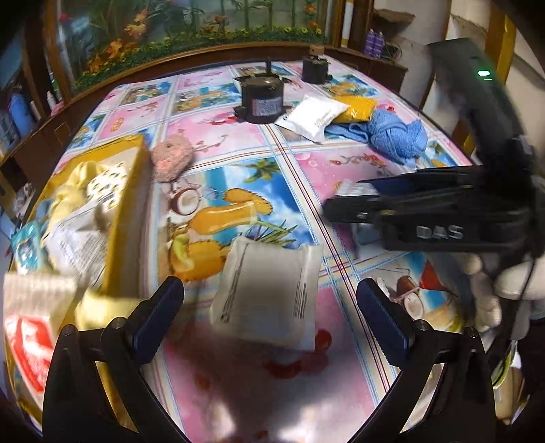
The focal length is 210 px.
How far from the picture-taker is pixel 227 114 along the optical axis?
282mm

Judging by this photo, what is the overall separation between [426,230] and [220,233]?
143mm

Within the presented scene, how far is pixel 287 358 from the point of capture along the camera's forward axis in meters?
0.11

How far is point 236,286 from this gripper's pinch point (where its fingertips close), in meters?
0.03

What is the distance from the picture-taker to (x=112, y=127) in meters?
0.28

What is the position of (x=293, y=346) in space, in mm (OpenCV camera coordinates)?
(15, 80, 119)

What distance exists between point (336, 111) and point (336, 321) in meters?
0.24

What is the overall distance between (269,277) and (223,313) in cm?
4.1

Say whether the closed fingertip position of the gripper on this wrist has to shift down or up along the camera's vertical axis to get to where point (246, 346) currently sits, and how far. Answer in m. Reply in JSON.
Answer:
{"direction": "down", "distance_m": 0.045}

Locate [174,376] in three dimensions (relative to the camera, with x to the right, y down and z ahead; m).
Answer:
(-0.063, 0.102, 0.101)

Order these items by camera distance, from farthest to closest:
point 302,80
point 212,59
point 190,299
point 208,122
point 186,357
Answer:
point 212,59, point 302,80, point 208,122, point 190,299, point 186,357

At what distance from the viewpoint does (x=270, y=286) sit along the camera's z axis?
0.14 meters

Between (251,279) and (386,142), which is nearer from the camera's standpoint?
(251,279)

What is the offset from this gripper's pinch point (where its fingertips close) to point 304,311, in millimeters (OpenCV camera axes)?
(24, 25, 2)

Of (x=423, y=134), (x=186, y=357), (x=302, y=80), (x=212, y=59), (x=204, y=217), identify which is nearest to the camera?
(x=186, y=357)

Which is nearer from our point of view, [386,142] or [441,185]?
[441,185]

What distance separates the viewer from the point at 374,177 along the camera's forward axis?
0.694ft

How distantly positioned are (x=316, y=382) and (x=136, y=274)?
148 millimetres

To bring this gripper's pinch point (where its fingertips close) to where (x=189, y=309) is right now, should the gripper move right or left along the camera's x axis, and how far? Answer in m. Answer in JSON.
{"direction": "left", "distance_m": 0.056}

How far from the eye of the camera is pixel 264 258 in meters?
0.15

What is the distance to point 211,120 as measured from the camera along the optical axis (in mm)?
271

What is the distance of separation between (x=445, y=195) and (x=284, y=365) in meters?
0.13

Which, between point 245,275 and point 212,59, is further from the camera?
point 212,59

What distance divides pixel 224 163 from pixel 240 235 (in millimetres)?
93

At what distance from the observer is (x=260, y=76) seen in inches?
9.35

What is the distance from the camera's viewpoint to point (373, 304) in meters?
0.09

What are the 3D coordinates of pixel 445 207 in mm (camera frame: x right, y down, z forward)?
(73, -7, 64)
